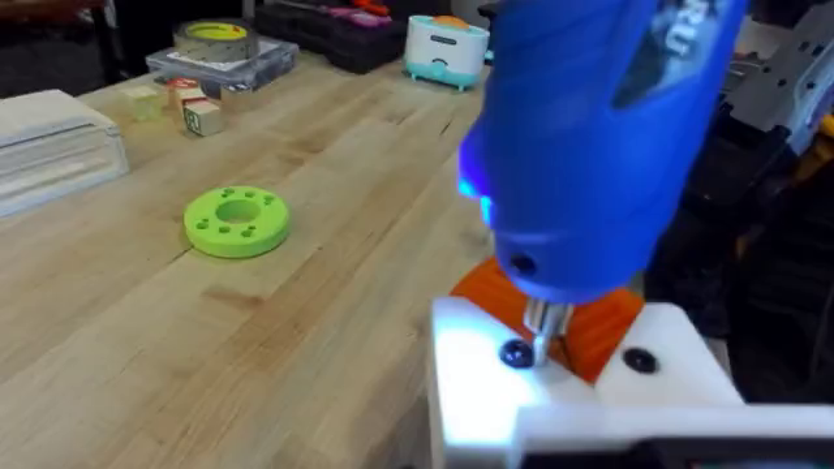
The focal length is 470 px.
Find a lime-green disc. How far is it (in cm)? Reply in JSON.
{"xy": [236, 219], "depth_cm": 43.8}
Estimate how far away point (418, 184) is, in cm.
54.3
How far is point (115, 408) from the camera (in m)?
0.286
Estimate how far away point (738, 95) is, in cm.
39.3
